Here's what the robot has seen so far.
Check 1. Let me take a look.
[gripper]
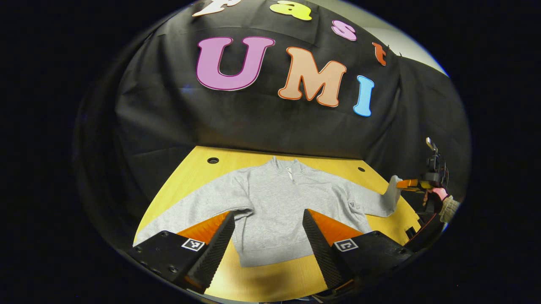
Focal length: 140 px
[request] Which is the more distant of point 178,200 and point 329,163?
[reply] Point 329,163.
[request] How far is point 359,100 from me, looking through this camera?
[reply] 55.1 cm.
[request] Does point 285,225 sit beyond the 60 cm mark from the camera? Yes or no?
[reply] No.
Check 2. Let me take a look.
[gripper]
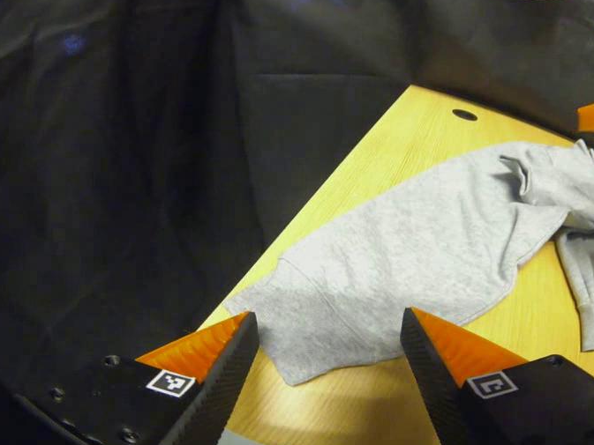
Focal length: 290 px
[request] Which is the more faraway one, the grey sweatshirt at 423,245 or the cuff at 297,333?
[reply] The grey sweatshirt.
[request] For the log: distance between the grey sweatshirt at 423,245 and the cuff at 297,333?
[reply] 13.0 cm.
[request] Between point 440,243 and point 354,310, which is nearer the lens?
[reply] Point 354,310.
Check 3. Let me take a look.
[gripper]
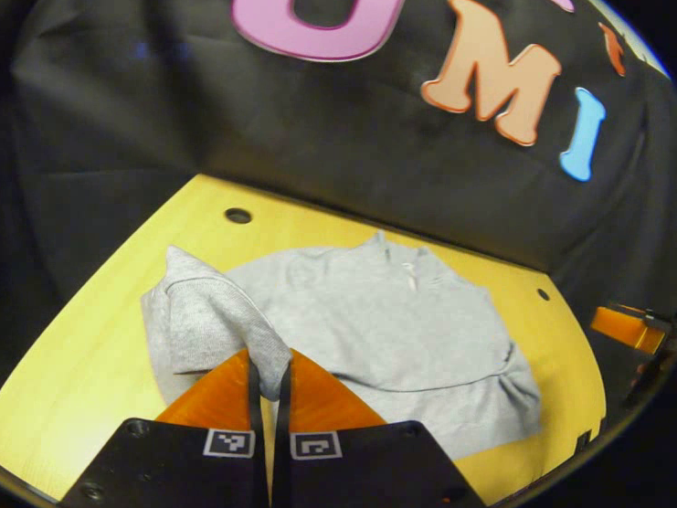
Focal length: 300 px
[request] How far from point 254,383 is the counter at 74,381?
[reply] 24.7 cm.
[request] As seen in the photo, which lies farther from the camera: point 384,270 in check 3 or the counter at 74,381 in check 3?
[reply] Point 384,270 in check 3.
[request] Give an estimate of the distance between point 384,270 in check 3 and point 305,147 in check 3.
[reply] 29.9 cm.
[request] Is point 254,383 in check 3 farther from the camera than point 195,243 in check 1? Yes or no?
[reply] Yes.
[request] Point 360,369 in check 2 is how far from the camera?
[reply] 14.5 cm.
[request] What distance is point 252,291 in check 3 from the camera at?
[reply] 37.4 cm.
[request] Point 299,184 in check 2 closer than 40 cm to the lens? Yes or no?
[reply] No.
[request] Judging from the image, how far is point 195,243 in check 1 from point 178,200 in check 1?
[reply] 37.2 cm.
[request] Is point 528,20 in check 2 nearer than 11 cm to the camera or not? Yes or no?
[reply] No.
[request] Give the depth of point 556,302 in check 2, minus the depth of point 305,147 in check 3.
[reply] -36.6 cm.
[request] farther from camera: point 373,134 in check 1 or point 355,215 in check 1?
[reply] Point 373,134 in check 1.
